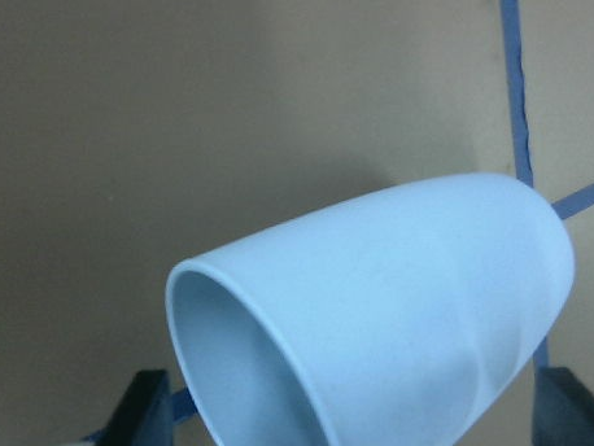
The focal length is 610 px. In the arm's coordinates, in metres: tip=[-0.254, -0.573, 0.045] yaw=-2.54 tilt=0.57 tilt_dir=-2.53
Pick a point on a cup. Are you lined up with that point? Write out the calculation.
Cup: at (346, 336)
Spot straight below the gripper: (351, 383)
Error right in the picture ≈ -0.018 m
Error up in the picture ≈ 0.025 m
Picture right, in the arm's axes = (cos(yaw), sin(yaw)) = (cos(-2.54), sin(-2.54)) = (-0.824, -0.566)
Picture up, in the arm's axes = (-sin(yaw), cos(yaw)) = (0.566, -0.824)
Move = error right × picture right + error up × picture up = -0.018 × (-0.824, -0.566) + 0.025 × (0.566, -0.824) = (0.029, -0.010) m
New position = tip + move = (-0.254, -0.573) + (0.029, -0.010) = (-0.225, -0.583) m
Length of the move = √(0.029² + (-0.010)²) = 0.031 m
Lined up (within 0.02 m)? 0.031 ≥ 0.02, so no
